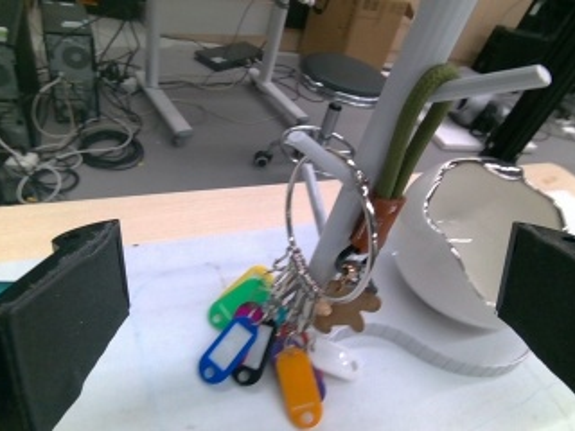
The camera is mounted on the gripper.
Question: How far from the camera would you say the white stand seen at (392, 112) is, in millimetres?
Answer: 174

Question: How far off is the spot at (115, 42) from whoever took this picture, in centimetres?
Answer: 201.1

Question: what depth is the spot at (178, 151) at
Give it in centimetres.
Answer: 150.2

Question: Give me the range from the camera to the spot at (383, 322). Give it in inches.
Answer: 11.7

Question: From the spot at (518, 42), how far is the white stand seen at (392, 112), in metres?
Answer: 3.248

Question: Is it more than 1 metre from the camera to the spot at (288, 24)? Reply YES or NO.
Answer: YES

